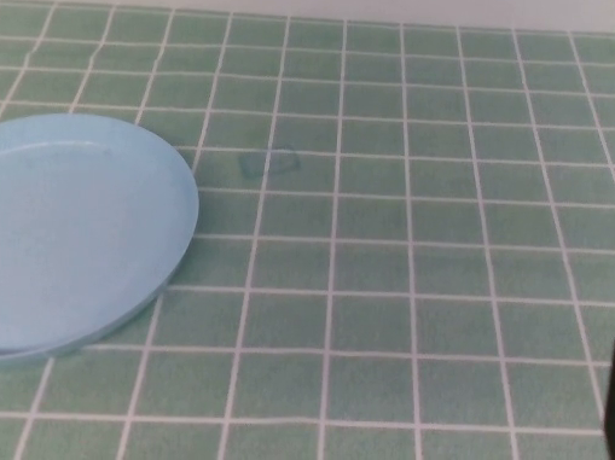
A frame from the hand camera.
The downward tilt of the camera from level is 49 deg.
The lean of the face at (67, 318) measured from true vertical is 87 deg.
